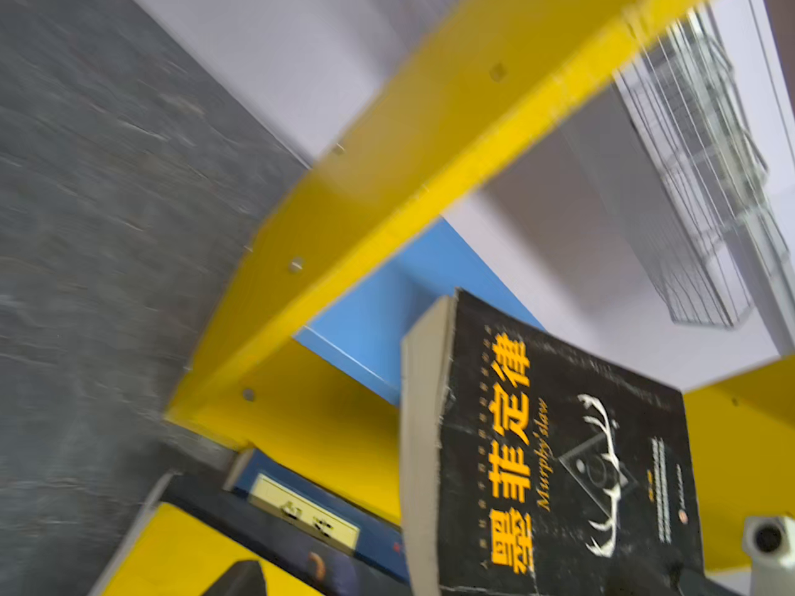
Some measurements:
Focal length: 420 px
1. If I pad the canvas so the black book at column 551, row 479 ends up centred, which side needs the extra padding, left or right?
right
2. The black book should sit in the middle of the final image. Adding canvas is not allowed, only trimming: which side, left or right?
left
